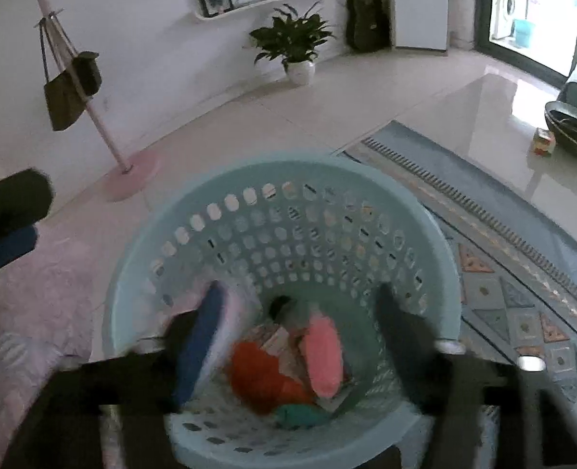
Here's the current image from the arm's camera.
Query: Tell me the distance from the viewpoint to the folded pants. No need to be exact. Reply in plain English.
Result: I can't tell, because I don't see any folded pants.
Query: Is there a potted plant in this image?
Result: yes
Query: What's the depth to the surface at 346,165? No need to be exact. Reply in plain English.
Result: The surface at 346,165 appears at a camera distance of 25 cm.
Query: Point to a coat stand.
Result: 102,127
